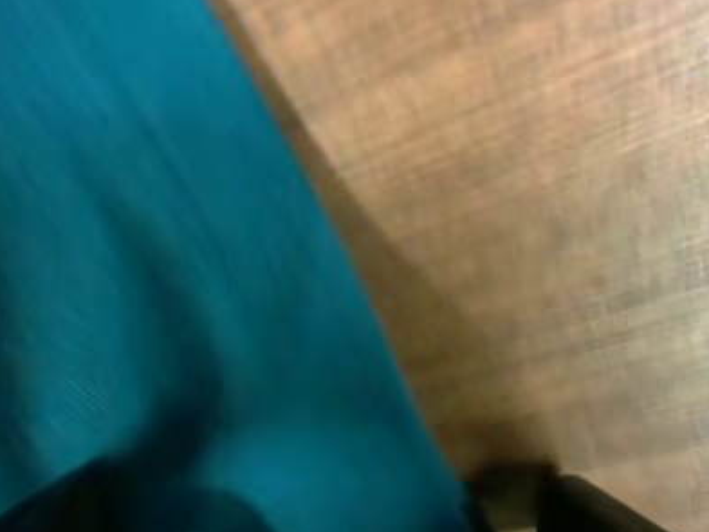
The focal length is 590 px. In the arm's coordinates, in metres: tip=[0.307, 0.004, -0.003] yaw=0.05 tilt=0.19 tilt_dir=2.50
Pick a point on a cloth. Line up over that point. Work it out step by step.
Cloth: at (60, 285)
Going straight down, the gripper lands at: (333, 495)
Offset right in the picture ≈ -0.044 m
Offset up in the picture ≈ 0.033 m
Picture right, in the arm's axes = (cos(yaw), sin(yaw)) = (cos(0.05), sin(0.05)) = (0.999, 0.050)
Picture up, in the arm's axes = (-sin(yaw), cos(yaw)) = (-0.050, 0.999)
Move = offset right × picture right + offset up × picture up = -0.044 × (0.999, 0.050) + 0.033 × (-0.050, 0.999) = (-0.046, 0.031) m
Target = tip + move = (0.307, 0.004) + (-0.046, 0.031) = (0.261, 0.035) m
Length of the move = √((-0.046)² + 0.031²) = 0.055 m
Already lined up (within 0.02 m)? 0.055 ≥ 0.02, so no
